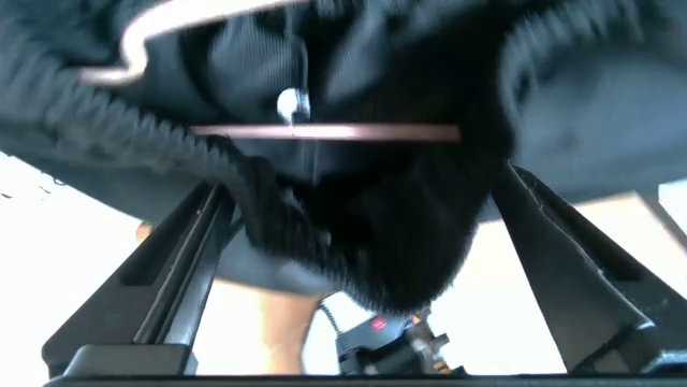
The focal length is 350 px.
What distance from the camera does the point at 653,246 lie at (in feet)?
3.710

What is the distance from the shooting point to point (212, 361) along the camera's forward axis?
1.123 m

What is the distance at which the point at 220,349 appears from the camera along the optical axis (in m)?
1.129

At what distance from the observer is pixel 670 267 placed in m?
1.127
